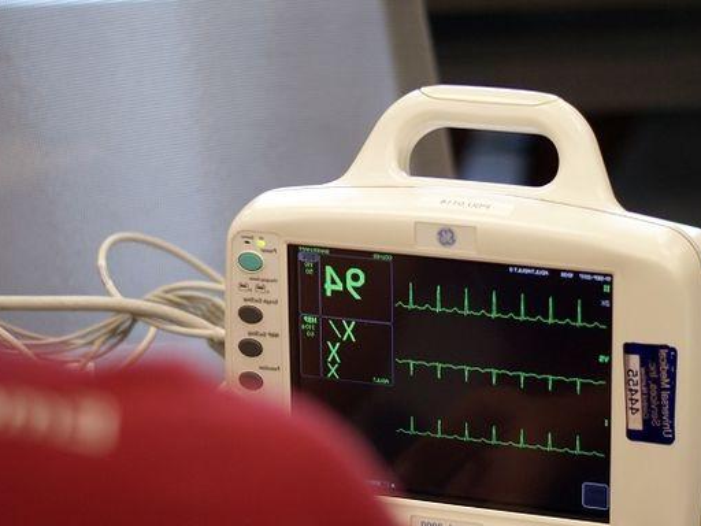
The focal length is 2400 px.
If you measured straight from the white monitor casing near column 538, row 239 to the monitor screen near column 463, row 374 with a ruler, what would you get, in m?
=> 0.084
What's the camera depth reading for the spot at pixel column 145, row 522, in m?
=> 0.745
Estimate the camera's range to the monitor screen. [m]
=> 1.199
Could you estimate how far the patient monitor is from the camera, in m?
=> 1.185
